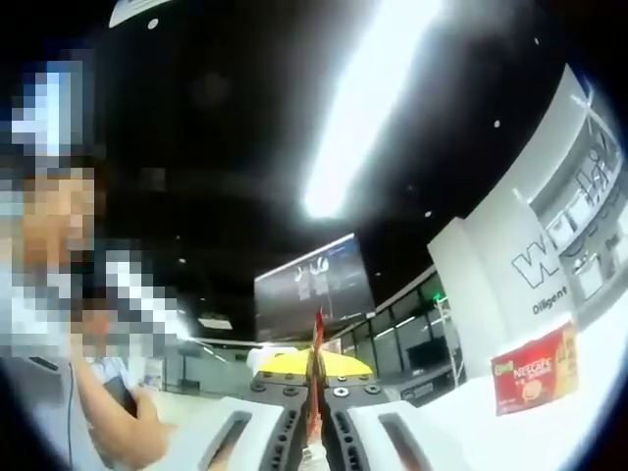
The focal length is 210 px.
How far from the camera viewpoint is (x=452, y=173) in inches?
74.67

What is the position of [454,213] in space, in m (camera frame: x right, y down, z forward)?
(1.945, -0.566, 2.378)

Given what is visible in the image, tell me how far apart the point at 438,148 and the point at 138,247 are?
167.58 inches

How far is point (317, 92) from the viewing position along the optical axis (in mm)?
1326

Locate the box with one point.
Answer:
[535, 370]

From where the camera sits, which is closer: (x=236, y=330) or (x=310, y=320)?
(x=310, y=320)

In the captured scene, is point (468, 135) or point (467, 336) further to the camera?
point (467, 336)

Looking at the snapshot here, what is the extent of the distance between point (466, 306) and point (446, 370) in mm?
848

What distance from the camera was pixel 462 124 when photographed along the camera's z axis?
55.06 inches

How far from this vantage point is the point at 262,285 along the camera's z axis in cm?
102.3

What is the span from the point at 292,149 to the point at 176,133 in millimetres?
1181

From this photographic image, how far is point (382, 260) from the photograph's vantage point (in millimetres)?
3136

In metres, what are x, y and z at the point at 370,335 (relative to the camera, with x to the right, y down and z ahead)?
(1.433, 2.102, 4.964)

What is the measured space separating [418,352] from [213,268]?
3.973 meters

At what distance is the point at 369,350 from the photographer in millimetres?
4848

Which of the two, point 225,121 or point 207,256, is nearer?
point 225,121

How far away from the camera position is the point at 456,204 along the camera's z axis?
88.54 inches

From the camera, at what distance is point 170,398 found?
2.791 meters
